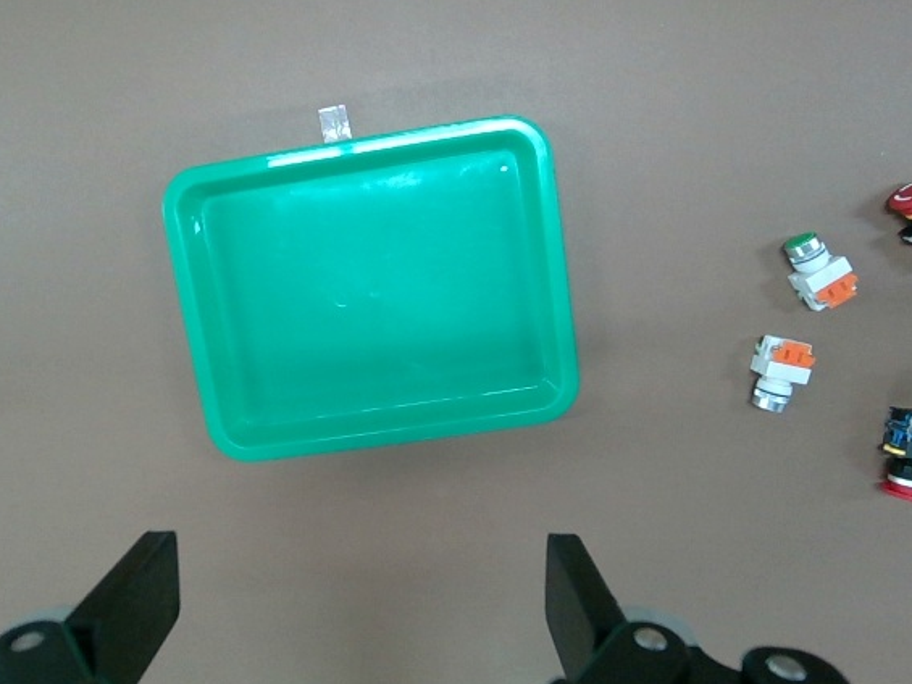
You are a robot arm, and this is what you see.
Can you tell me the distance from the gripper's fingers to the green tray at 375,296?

40.9 cm

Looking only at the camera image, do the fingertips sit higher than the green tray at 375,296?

no

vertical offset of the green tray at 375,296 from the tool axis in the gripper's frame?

4.1 cm up

